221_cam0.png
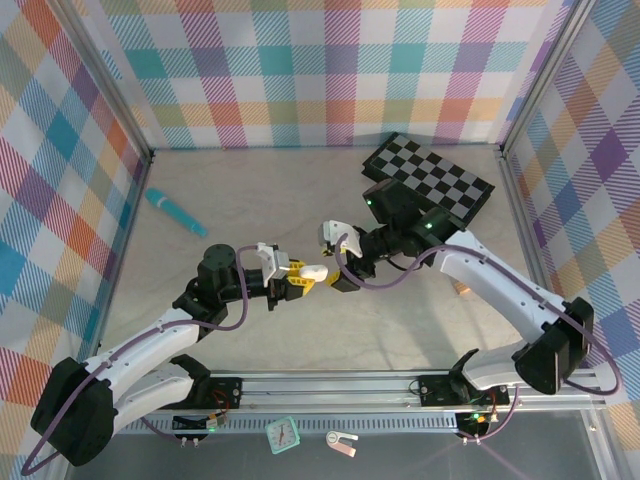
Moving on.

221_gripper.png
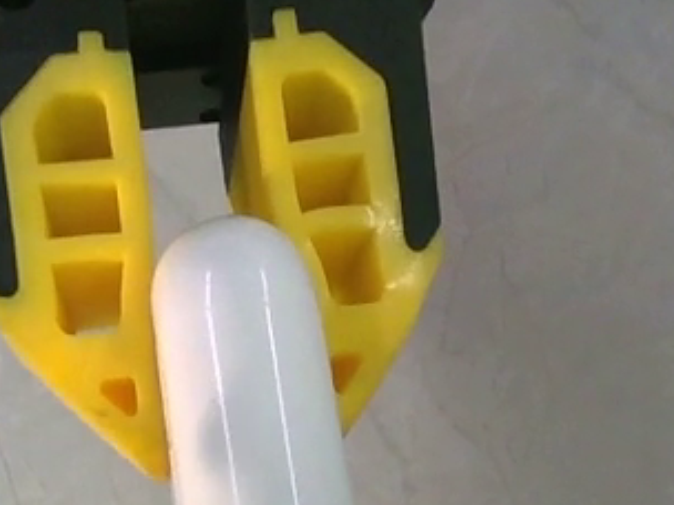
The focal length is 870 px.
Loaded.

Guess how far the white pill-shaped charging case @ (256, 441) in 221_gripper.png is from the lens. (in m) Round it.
about 0.10m
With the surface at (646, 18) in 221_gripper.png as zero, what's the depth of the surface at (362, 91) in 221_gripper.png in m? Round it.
about -0.35m
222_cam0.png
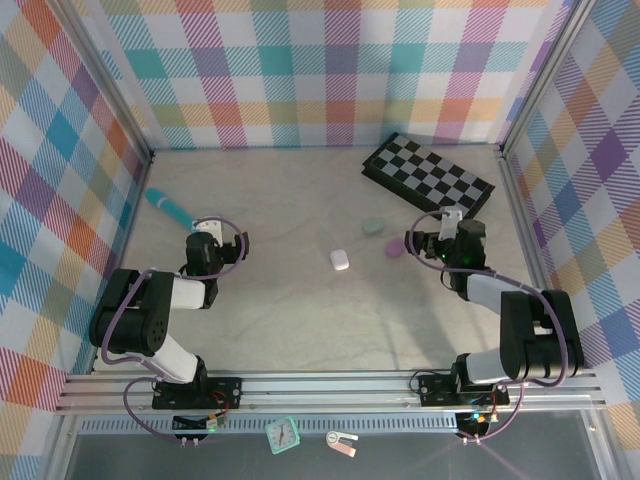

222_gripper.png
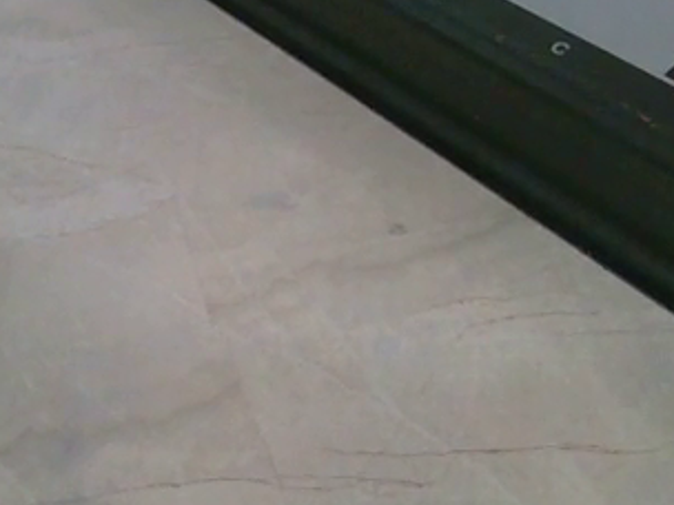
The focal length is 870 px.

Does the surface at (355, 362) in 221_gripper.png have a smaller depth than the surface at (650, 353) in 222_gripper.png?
yes
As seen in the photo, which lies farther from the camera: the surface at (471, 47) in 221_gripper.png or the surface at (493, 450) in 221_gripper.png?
the surface at (471, 47) in 221_gripper.png
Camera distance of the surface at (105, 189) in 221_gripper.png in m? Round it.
about 0.12m
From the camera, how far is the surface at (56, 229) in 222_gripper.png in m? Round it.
about 0.23m
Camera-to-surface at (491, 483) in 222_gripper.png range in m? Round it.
about 0.18m
